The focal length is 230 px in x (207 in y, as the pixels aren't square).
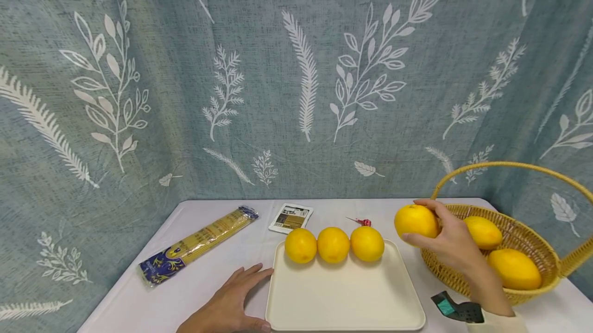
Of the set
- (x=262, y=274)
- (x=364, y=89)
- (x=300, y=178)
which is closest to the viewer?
(x=262, y=274)

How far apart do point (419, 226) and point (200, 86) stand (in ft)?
1.891

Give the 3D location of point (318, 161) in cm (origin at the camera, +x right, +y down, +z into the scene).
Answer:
(3.4, -1.4, 65.8)

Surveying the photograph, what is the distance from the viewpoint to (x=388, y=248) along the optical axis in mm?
575

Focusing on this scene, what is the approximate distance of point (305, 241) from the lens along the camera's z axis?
0.523 meters

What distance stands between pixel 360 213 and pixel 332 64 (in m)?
0.464

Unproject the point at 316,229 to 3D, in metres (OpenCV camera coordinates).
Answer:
(0.026, 0.192, 0.619)

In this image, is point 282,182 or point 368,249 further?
point 282,182

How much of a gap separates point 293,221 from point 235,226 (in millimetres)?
157

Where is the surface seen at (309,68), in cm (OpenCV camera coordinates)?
(0.5, -24.0, 50.8)

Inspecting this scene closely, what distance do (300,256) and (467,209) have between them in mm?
452

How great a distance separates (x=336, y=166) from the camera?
0.672 metres

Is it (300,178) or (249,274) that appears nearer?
(249,274)

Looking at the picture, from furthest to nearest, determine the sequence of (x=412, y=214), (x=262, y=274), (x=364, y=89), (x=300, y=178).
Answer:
1. (x=300, y=178)
2. (x=364, y=89)
3. (x=262, y=274)
4. (x=412, y=214)

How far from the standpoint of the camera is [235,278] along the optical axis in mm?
486

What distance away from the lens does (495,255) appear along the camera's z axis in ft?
1.558

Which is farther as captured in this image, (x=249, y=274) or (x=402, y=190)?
(x=402, y=190)

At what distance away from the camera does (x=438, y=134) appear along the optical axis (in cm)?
60.9

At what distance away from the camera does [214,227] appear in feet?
2.012

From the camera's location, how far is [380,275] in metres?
0.509

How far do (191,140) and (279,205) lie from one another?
1.097ft

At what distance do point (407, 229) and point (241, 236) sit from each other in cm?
41.1

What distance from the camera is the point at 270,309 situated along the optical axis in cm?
45.1
